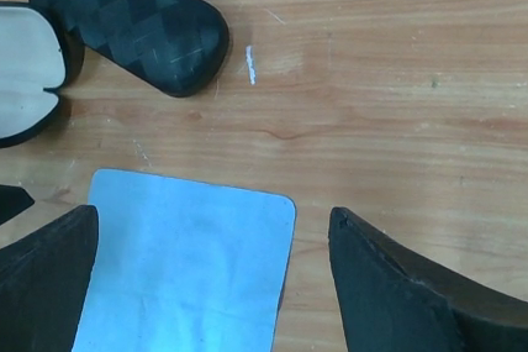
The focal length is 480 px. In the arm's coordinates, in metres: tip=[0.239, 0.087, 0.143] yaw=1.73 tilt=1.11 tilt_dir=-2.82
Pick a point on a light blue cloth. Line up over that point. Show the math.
Light blue cloth: pixel (179, 320)
Going straight down, the gripper lands at: (294, 238)
Gap right in the image: about -0.071 m
Gap up in the image: about -0.046 m
Image right, in the arm's axes = (cos(yaw), sin(yaw)) = (cos(1.73), sin(1.73)) = (-0.159, 0.987)
Image up, in the arm's axes = (-sin(yaw), cos(yaw)) = (-0.987, -0.159)
Move = gap right * image right + gap up * image up = -0.071 * (-0.159, 0.987) + (-0.046) * (-0.987, -0.159) = (0.057, -0.063) m
Target = tip + move = (0.239, 0.087) + (0.057, -0.063) = (0.296, 0.024) m
Distance to move = sqrt(0.057^2 + (-0.063)^2) = 0.085 m
Lined up already (within 0.02 m)? 0.085 >= 0.02, so no
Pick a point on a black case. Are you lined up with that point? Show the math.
Black case: pixel (135, 17)
Going straight down, the gripper lands at: (294, 238)
Gap right in the image: about -0.085 m
Gap up in the image: about 0.131 m
Image right, in the arm's axes = (cos(yaw), sin(yaw)) = (cos(1.73), sin(1.73)) = (-0.159, 0.987)
Image up, in the arm's axes = (-sin(yaw), cos(yaw)) = (-0.987, -0.159)
Move = gap right * image right + gap up * image up = -0.085 * (-0.159, 0.987) + 0.131 * (-0.987, -0.159) = (-0.116, -0.105) m
Target = tip + move = (0.239, 0.087) + (-0.116, -0.105) = (0.123, -0.018) m
Distance to move = sqrt((-0.116)^2 + (-0.105)^2) = 0.156 m
Lined up (within 0.02 m)? 0.156 >= 0.02, so no
